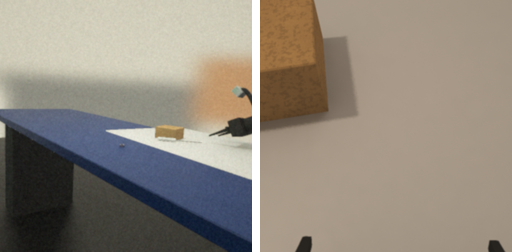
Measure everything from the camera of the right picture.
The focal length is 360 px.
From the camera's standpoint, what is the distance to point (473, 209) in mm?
179

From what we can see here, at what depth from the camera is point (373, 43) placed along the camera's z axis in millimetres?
269

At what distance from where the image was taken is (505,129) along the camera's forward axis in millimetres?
210

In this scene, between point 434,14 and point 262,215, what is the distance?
19.7 centimetres

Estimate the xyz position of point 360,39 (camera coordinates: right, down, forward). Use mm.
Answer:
(-19, -65, 273)

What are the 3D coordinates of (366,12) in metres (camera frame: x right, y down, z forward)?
(-0.016, -0.092, 0.296)

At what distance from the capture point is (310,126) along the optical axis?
221 mm

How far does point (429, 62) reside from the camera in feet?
0.824

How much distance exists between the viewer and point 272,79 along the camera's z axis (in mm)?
201

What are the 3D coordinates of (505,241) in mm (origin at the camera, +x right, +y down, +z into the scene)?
(55, 53, 168)

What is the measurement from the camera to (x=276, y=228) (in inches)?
7.07

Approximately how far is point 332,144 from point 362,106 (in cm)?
3.4

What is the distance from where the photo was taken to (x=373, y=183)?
192 mm

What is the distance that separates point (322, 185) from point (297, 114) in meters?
0.053

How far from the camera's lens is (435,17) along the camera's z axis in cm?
28.6
